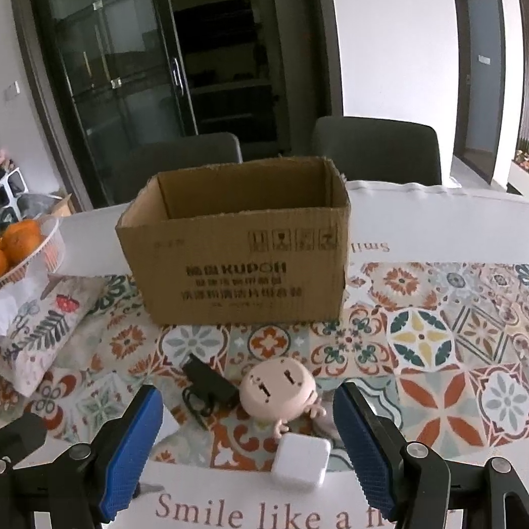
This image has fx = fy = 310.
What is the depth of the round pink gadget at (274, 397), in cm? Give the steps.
Real size ≈ 6.8 cm
Endpoints: (247, 412), (313, 378)
Apparent size = √((313 - 247)² + (412 - 378)²) = 74 px
Depth = focal length × real size / apparent size = 310 × 6.8 / 74 = 28.5 cm
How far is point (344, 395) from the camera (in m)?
0.104
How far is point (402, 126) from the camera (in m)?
0.672
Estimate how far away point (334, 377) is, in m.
0.309
